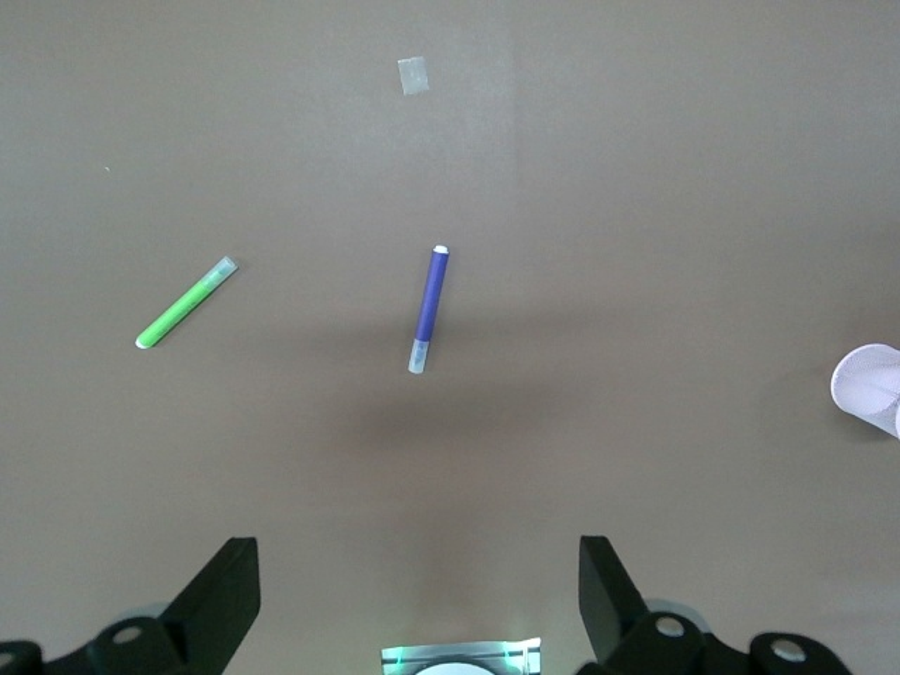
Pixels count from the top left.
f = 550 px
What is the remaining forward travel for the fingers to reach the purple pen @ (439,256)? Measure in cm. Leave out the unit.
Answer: 37.7
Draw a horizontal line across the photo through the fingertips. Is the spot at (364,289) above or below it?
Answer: above
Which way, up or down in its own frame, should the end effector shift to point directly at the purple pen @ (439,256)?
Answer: up
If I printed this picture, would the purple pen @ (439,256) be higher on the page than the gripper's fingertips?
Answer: yes
